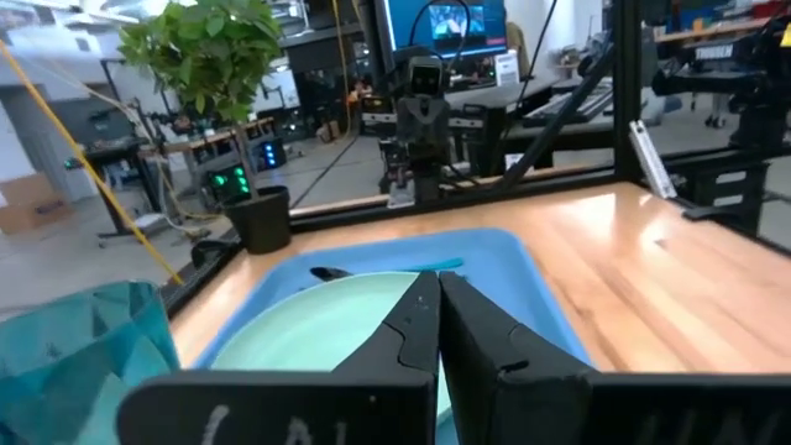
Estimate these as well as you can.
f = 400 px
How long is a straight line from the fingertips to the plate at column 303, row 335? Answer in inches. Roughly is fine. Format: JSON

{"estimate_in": 14}

